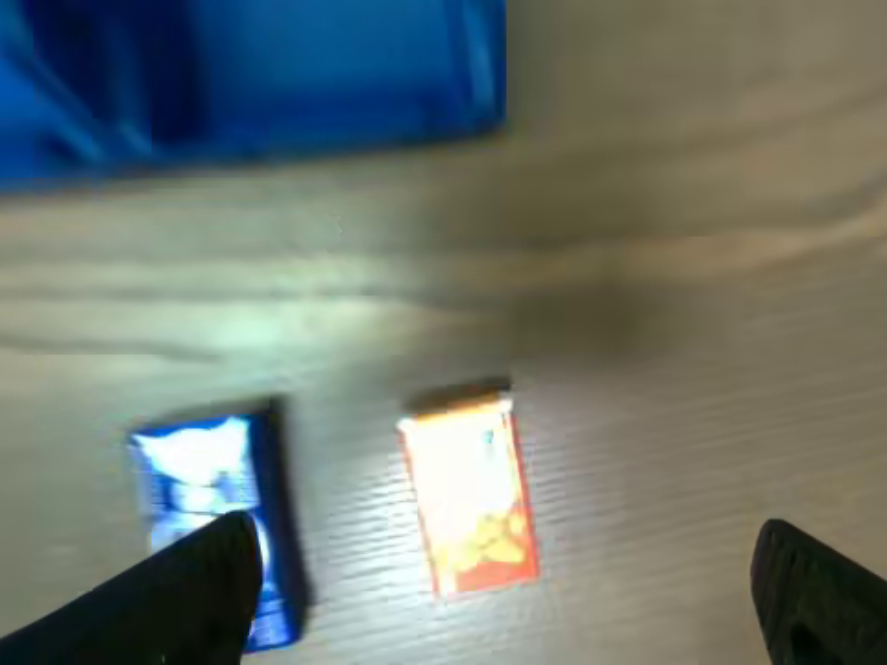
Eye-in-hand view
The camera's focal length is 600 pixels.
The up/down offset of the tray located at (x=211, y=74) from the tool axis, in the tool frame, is 2.5 inches up.
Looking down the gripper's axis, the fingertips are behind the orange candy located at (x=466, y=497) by 3.3 inches.
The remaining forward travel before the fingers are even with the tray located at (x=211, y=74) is 5.4 inches.
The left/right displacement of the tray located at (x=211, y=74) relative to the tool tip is 4.0 inches left.
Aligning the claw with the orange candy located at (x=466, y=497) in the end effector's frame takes 0.6 inches left and 2.5 inches down.
